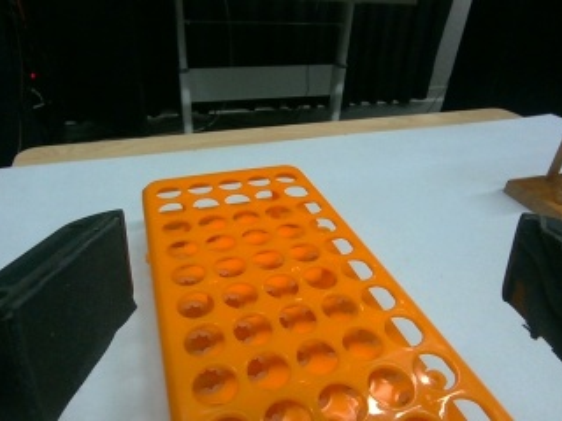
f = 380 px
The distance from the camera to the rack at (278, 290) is 8.0 inches.
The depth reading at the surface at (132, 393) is 7.7 inches.
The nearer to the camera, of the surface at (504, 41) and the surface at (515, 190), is the surface at (515, 190).
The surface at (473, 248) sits 12.5 inches from the camera.
